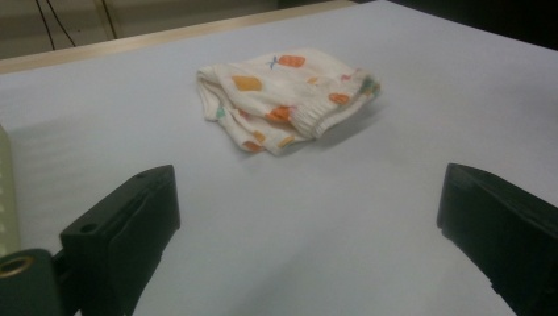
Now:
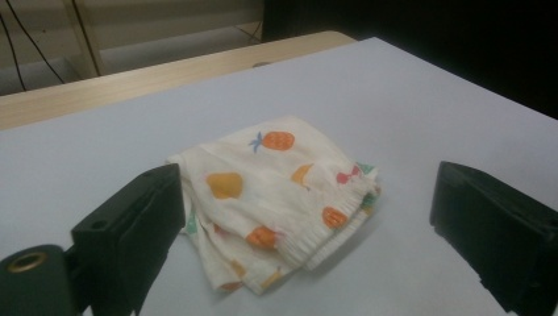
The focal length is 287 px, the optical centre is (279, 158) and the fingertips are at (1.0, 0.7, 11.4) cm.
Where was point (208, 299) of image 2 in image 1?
[236, 157]
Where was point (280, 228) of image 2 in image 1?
[293, 104]
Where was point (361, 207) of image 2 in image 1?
[361, 90]
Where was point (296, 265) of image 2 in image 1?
[307, 130]
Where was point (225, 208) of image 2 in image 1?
[248, 96]
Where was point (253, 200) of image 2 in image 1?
[271, 93]
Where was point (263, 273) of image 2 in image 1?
[279, 136]
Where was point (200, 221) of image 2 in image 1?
[227, 108]
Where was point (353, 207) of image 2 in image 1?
[354, 90]
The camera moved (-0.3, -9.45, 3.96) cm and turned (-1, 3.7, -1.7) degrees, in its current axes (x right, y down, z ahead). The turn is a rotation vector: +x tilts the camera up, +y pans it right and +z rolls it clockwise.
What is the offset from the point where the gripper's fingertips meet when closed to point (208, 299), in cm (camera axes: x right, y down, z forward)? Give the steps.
Match in image 1: (236, 157)
Lens distortion: small
With the camera's turn undone = (236, 157) rotated by (1, -3.7, 1.7) degrees = (217, 150)
Disparity in y = 150 - 299 = -149 px
Pixels from centre = 150 - 158 = -8 px
Depth = (focal length · move down - pixels from centre · move ahead) / disparity = (287 · (-9.45) - (-8) · 3.96) / (-149) = (-2712.15 - (-31.68)) / (-149) = -2680.47 / (-149) = 18.0 cm
Right of the camera ≈ -4.5 cm
Down from the camera ≈ 9.0 cm
From the fingertips = (right, down, depth) - fingertips = (-4.5, 9.0, 18.0) - (1.0, 0.7, 11.4) = (-5.5, 8.3, 6.6) cm
Between the fingers? no
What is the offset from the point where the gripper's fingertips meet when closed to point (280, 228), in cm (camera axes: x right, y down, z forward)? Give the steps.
Match in image 1: (293, 104)
Lens distortion: small
With the camera's turn undone = (293, 104) rotated by (1, -3.7, 1.7) degrees = (276, 99)
Disparity in y = 99 - 228 = -129 px
Pixels from centre = 99 - 158 = -59 px
Depth = (focal length · move down - pixels from centre · move ahead) / disparity = (287 · (-9.45) - (-59) · 3.96) / (-129) = (-2712.15 - (-233.64)) / (-129) = -2478.51 / (-129) = 19.2 cm
Right of the camera = (x - centre x) · depth / focal length = (280 - 279) · 19.2 / 287 = 0.1 cm
Down from the camera = (y - centre y) · depth / focal length = (228 - 158) · 19.2 / 287 = 4.7 cm
From the fingertips = (right, down, depth) - fingertips = (0.1, 4.7, 19.2) - (1.0, 0.7, 11.4) = (-0.9, 4.0, 7.8) cm
Between the fingers? no
